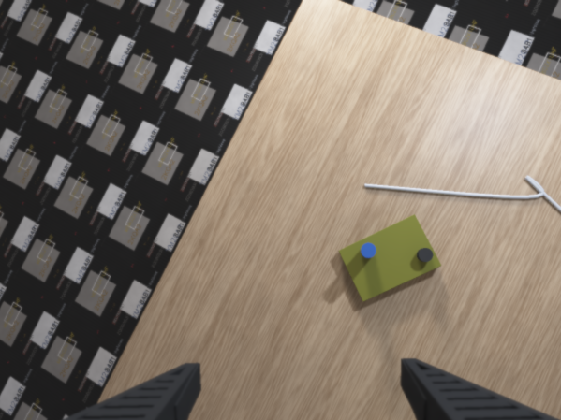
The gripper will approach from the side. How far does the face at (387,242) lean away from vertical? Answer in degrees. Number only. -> 90
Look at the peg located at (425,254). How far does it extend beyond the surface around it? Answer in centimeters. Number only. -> 1.6
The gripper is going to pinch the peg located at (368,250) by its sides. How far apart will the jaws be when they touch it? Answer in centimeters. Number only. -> 1.7
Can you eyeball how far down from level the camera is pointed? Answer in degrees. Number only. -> 74
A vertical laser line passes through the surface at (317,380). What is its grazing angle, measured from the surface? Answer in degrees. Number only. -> 90
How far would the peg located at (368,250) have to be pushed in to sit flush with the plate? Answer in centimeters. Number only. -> 5.4
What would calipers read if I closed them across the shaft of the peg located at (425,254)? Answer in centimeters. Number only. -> 1.7
